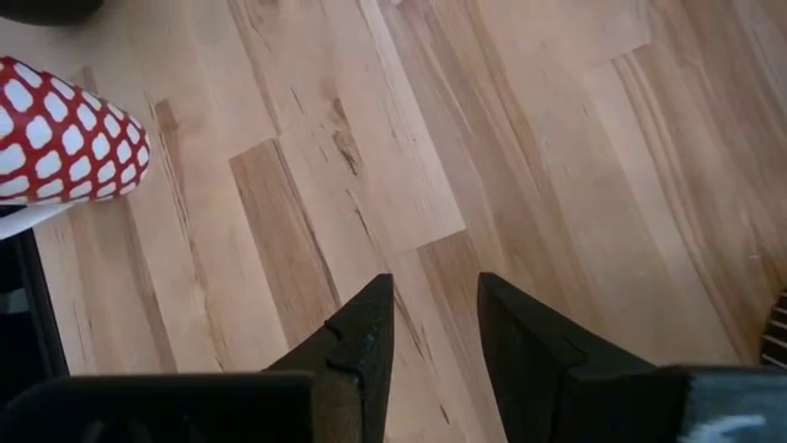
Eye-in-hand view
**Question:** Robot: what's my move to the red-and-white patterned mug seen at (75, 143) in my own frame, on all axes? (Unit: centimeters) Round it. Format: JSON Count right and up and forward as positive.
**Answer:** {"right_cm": -20, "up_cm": 2, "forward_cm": 13}

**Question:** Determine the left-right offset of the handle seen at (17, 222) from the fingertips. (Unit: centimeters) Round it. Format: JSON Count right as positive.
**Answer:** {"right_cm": -25}

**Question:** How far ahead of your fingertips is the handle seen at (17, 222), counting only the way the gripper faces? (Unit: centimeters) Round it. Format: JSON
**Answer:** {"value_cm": 14}

